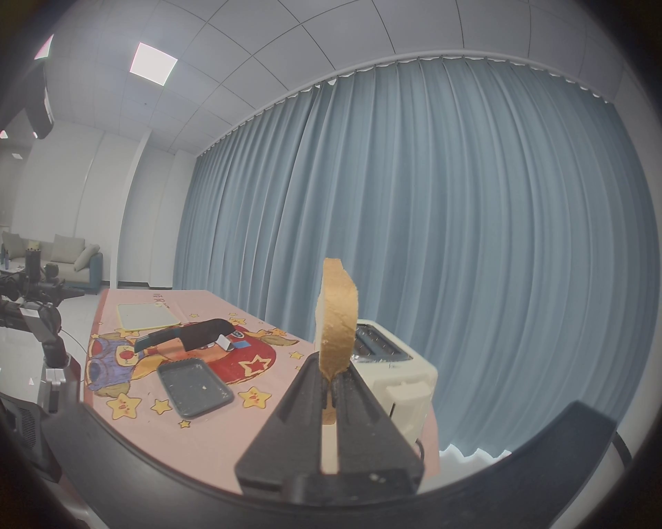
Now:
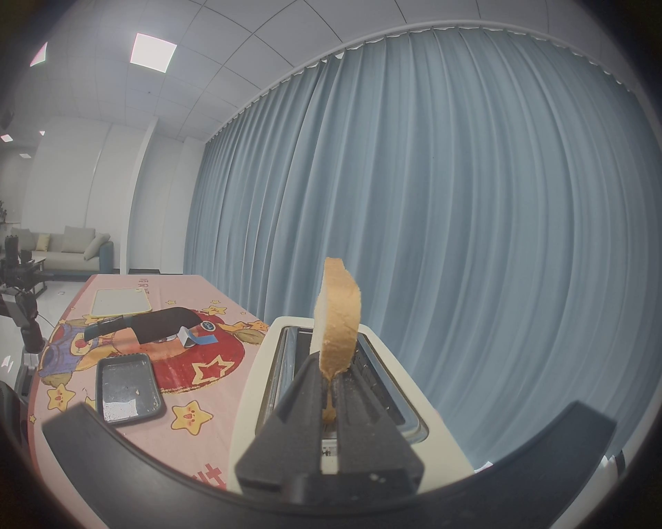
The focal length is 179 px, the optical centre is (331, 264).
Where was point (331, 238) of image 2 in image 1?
[328, 256]
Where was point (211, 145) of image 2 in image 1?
[203, 159]
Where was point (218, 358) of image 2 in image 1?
[257, 356]
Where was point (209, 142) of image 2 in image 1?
[201, 156]
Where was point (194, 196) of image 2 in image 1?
[185, 209]
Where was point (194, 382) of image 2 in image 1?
[247, 375]
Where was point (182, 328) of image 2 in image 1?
[221, 335]
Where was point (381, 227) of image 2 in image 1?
[371, 246]
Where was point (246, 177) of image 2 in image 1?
[242, 195]
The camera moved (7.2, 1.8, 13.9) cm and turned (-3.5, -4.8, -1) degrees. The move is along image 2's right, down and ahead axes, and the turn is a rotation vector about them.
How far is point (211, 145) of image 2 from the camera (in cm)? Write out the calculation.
Match in image 1: (203, 159)
Lens distortion: too large to triangulate
Depth ≈ 256.8 cm
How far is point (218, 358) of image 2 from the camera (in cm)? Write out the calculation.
Match in image 1: (257, 356)
Lens distortion: too large to triangulate
Depth ≈ 30.5 cm
